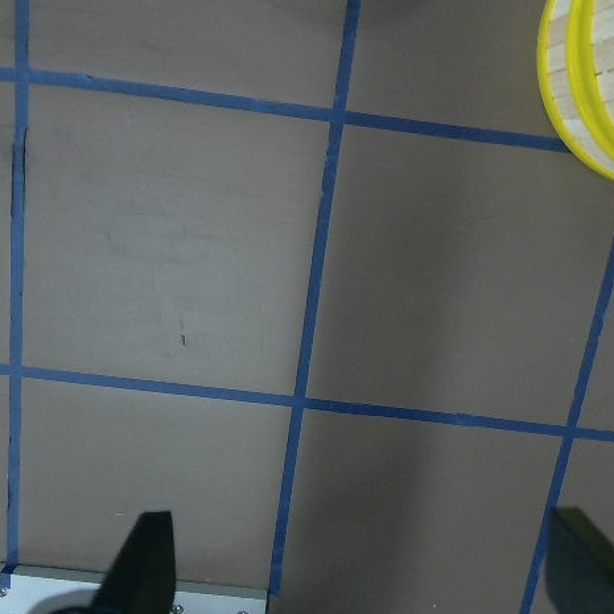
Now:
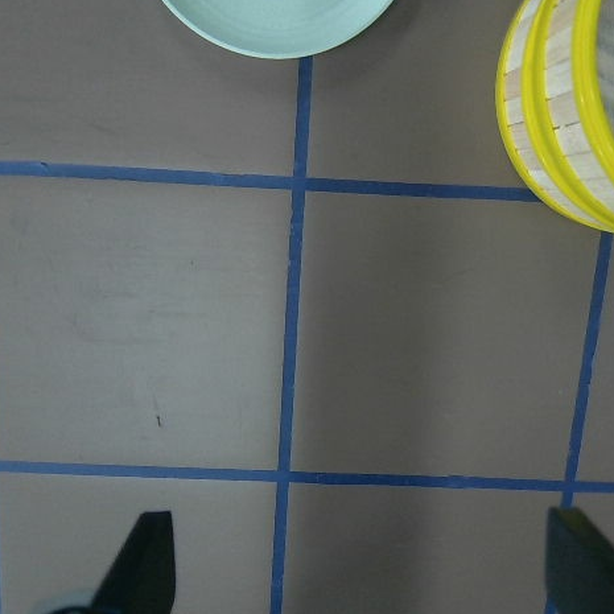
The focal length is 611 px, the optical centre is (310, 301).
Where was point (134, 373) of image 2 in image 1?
[163, 291]
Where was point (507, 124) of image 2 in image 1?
[547, 72]
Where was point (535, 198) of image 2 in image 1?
[565, 149]
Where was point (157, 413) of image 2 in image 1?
[182, 332]
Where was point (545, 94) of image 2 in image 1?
[591, 40]
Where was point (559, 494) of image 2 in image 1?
[559, 439]
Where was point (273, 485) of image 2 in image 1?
[288, 409]
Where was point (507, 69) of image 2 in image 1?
[553, 16]
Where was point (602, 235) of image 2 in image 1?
out of view
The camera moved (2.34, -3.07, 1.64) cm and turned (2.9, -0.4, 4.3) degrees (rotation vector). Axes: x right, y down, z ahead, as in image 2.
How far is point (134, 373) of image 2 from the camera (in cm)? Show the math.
Same point in image 1: (163, 291)
Lens distortion: small
Corrected for the turn = (163, 291) rotated by (-2.9, 0.4, -4.3) degrees = (168, 333)
Disparity in y = 333 - 373 = -40 px
Pixels from centre = 333 - 301 = 32 px
Depth = (focal length * move down - pixels from centre * move ahead) / disparity = (611 * (-3.07) - 32 * 1.64) / (-40) = (-1875.77 - 52.48) / (-40) = -1928.25 / (-40) = 48.2 cm
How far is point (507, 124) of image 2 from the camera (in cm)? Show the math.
Same point in image 1: (547, 72)
Lens distortion: small
Corrected for the turn = (547, 72) rotated by (-2.9, 0.4, -4.3) degrees = (531, 89)
Disparity in y = 89 - 124 = -35 px
Pixels from centre = 89 - 301 = -212 px
Depth = (focal length * move down - pixels from centre * move ahead) / disparity = (611 * (-3.07) - (-212) * 1.64) / (-35) = (-1875.77 - (-347.68)) / (-35) = -1528.09 / (-35) = 43.7 cm
